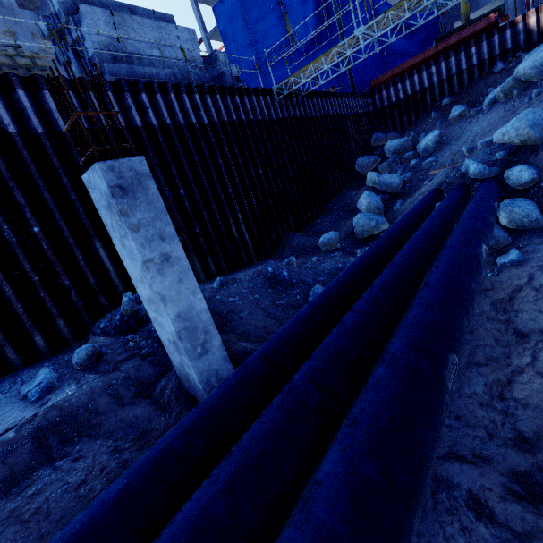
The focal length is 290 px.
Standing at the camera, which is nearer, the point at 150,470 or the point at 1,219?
the point at 150,470

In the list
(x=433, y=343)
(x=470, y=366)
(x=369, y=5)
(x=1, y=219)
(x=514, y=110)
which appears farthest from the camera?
(x=369, y=5)

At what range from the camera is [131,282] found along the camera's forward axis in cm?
784

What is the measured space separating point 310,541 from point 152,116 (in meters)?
10.0

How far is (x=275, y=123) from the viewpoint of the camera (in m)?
12.8

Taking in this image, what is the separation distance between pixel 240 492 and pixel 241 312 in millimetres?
4383

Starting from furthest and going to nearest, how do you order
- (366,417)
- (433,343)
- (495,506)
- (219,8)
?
(219,8) → (495,506) → (433,343) → (366,417)

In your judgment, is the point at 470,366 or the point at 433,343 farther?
the point at 470,366

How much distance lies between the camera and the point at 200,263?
31.5 feet

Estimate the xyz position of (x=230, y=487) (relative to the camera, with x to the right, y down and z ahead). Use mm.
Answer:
(-301, 1582, 2055)

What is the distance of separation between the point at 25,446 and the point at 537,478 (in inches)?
261

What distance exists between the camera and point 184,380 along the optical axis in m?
4.43

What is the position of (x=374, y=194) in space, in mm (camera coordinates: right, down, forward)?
(4689, -3493, 13208)

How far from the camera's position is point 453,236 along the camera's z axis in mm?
5577

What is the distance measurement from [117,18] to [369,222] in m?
10.6

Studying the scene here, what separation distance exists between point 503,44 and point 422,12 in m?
14.8

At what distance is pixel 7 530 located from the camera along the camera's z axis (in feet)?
10.3

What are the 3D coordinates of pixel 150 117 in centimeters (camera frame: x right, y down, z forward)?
(-358, -455, 852)

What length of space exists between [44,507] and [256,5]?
38438 mm

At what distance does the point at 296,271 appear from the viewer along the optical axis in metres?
8.74

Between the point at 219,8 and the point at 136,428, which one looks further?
the point at 219,8

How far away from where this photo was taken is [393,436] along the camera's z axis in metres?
2.07

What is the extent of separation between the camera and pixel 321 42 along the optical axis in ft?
86.8
